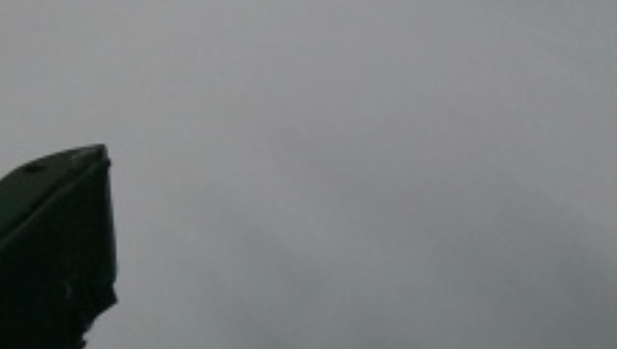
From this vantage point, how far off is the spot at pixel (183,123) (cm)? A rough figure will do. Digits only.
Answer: 21
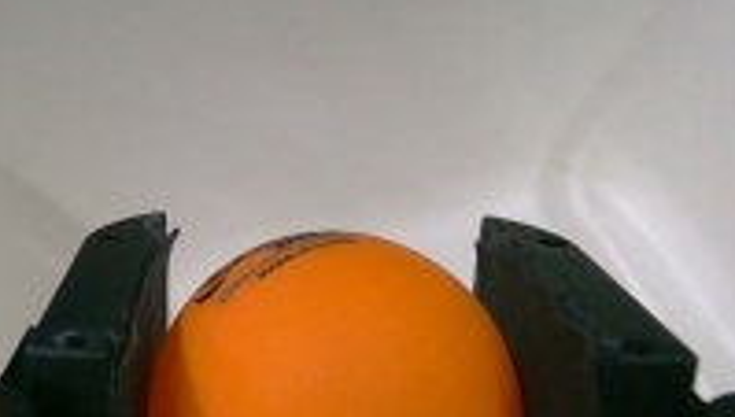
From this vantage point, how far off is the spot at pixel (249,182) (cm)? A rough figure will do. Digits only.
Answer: 27
